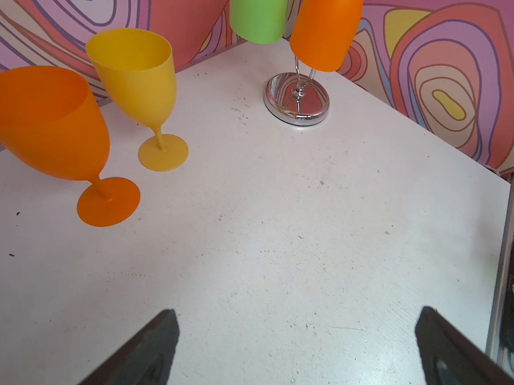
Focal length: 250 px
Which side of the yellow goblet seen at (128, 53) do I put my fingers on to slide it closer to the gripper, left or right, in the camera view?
Left.
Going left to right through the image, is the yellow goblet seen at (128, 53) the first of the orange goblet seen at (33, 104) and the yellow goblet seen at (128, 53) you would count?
No.
